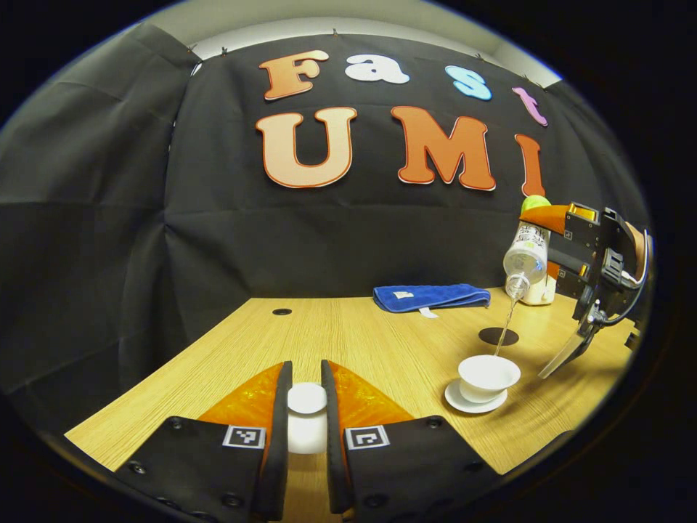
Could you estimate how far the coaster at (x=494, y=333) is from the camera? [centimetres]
46 centimetres
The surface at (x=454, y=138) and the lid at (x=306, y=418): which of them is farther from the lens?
the surface at (x=454, y=138)
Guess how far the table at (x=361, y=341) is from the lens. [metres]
0.48 metres
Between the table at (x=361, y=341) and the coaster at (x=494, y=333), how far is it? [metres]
0.33 metres
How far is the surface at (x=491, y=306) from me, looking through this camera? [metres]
0.64 metres
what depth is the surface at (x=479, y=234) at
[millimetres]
752 millimetres
